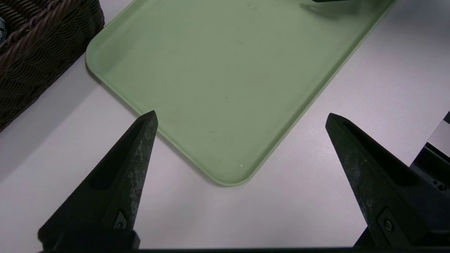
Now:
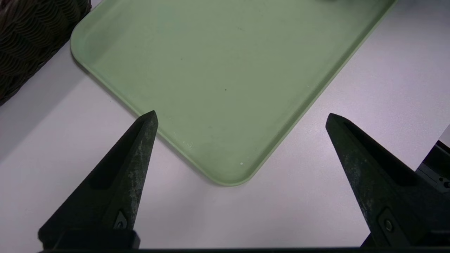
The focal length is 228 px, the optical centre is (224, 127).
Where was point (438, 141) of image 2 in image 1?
[427, 143]
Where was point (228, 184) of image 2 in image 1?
[229, 184]
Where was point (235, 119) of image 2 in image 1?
[235, 125]
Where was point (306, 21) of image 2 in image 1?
[300, 34]
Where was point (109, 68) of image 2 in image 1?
[120, 78]
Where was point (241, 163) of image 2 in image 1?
[241, 165]
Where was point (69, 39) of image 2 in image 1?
[84, 52]
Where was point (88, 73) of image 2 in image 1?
[101, 82]
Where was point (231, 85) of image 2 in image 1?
[232, 93]
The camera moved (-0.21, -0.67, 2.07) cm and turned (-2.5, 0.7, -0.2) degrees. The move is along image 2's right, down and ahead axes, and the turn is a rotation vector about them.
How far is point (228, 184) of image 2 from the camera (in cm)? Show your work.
Match in image 1: (229, 184)
Lens distortion: small
Corrected for the turn = (229, 184) rotated by (2.5, -0.7, 0.2) degrees = (226, 174)
Disparity in y = 174 - 184 = -10 px
Pixels from centre = 174 - 127 = 47 px
Depth = (focal length * move down - pixels from centre * move ahead) / disparity = (228 * (-0.67) - 47 * 2.07) / (-10) = (-152.76 - 97.29) / (-10) = -250.05 / (-10) = 25.0 cm
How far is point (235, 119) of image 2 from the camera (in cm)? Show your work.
Match in image 1: (235, 125)
Lens distortion: small
Corrected for the turn = (235, 125) rotated by (2.5, -0.7, 0.2) degrees = (232, 115)
Disparity in y = 115 - 119 = -4 px, too small to triangulate
Depth by eye: about 26.3 cm
